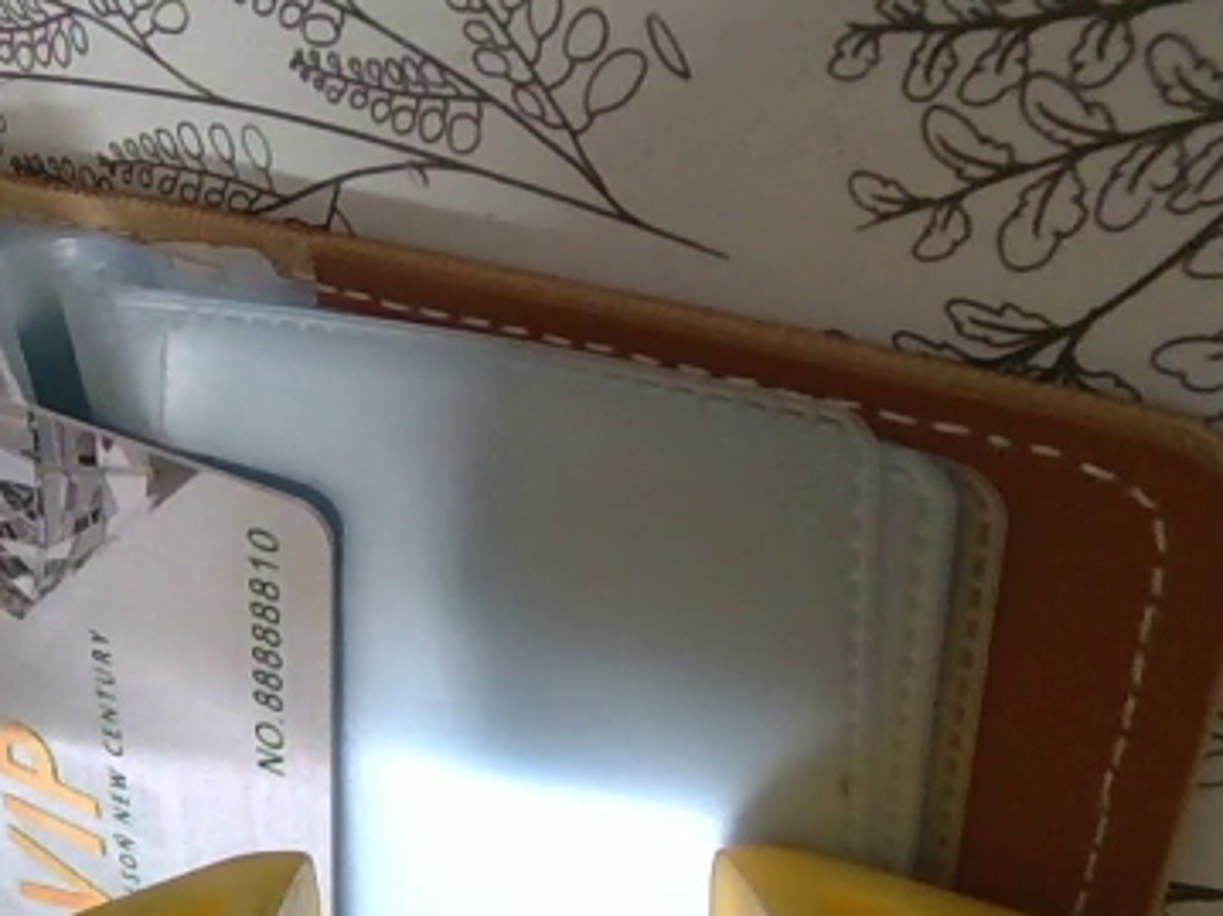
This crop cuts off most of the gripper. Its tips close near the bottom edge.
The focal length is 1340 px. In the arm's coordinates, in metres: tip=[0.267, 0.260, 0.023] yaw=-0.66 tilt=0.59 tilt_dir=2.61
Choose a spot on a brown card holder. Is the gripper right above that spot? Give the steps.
Brown card holder: at (1129, 505)
Spot straight below the gripper: (573, 844)
Gap right in the image ≈ 0.030 m
Gap up in the image ≈ 0.038 m
Image right, in the arm's axes = (cos(yaw), sin(yaw)) = (cos(-0.66), sin(-0.66)) = (0.790, -0.613)
Image up, in the arm's axes = (-sin(yaw), cos(yaw)) = (0.613, 0.790)
Move = gap right * image right + gap up * image up = 0.030 * (0.790, -0.613) + 0.038 * (0.613, 0.790) = (0.047, 0.012) m
Target = tip + move = (0.267, 0.260) + (0.047, 0.012) = (0.314, 0.272) m
Length of the move = sqrt(0.047^2 + 0.012^2) = 0.049 m
Lined up (within 0.02 m)? 0.049 >= 0.02, so no
